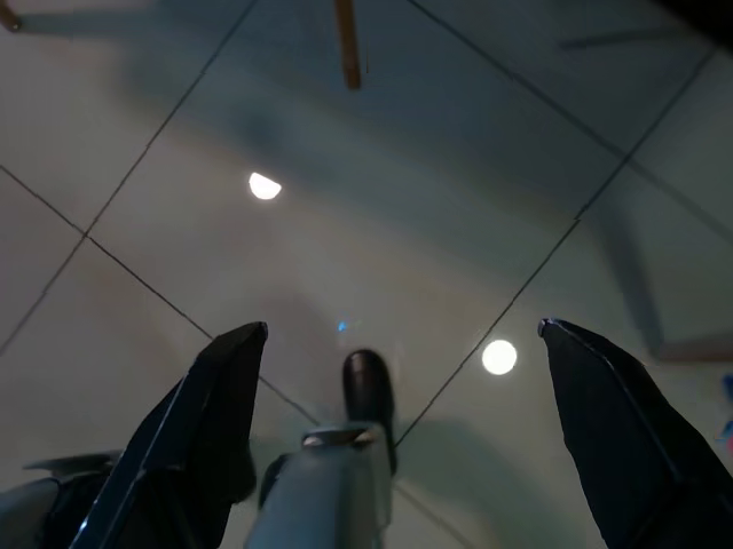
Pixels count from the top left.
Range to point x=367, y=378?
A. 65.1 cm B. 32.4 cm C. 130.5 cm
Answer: A
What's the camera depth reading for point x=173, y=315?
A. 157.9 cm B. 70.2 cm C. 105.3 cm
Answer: B
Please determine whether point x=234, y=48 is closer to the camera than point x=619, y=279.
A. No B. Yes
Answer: A
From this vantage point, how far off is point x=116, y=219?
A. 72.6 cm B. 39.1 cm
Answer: A
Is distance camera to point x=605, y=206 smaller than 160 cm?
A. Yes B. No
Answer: A
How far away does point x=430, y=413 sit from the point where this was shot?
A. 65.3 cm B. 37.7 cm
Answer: A
